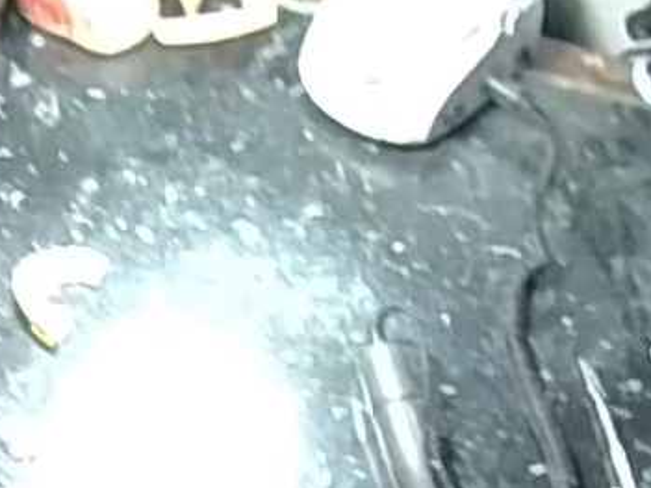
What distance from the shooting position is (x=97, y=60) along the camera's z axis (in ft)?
2.580

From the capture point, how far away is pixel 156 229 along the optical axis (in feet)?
2.325

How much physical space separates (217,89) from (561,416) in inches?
11.77

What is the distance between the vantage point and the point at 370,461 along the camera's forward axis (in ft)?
2.093

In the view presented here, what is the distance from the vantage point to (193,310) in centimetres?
68.0

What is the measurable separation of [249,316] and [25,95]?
221 millimetres

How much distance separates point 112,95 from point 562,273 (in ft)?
0.991

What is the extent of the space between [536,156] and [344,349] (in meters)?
0.187

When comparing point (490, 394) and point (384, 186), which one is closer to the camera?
point (490, 394)

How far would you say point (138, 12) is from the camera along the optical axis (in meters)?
0.789

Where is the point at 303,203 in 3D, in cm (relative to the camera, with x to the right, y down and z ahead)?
(-1.5, -2.5, 73.1)

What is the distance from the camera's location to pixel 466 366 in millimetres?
677

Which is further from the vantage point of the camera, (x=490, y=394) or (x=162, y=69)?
(x=162, y=69)

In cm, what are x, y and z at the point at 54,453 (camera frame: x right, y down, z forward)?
(-14.5, 11.2, 62.0)

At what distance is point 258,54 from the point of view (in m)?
0.801

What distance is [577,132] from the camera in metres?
0.788

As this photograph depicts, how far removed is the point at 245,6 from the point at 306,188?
0.505ft

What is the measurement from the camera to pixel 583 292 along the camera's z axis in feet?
2.320

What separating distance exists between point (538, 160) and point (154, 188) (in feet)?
0.780

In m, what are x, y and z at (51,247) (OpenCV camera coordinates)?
(-0.162, 0.002, 0.688)
